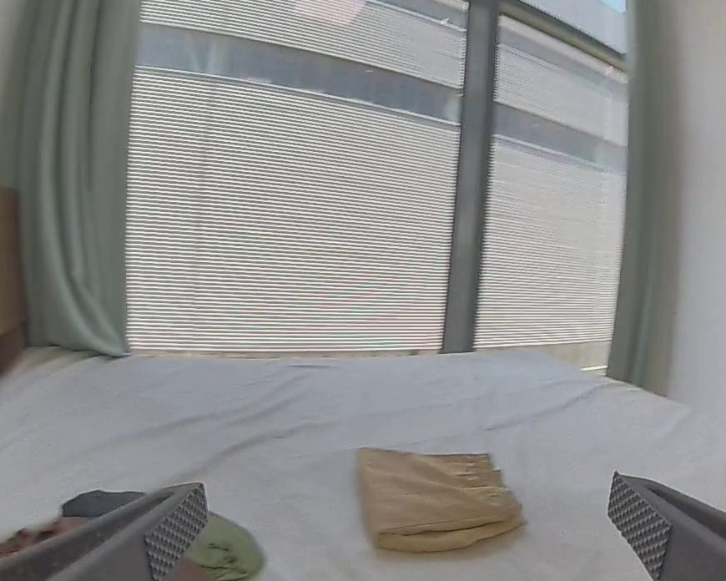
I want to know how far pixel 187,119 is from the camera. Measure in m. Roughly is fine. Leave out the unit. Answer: 1.39
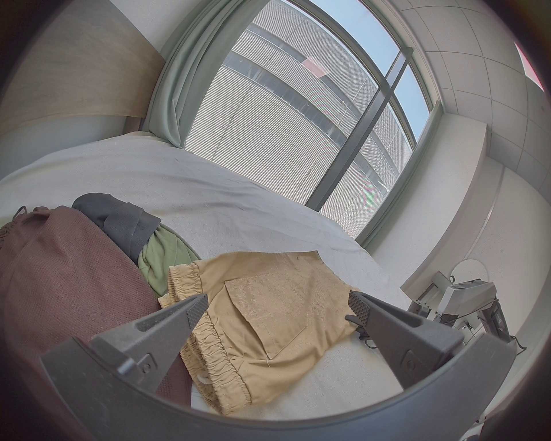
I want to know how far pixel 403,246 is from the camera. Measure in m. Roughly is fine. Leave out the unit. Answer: 1.52
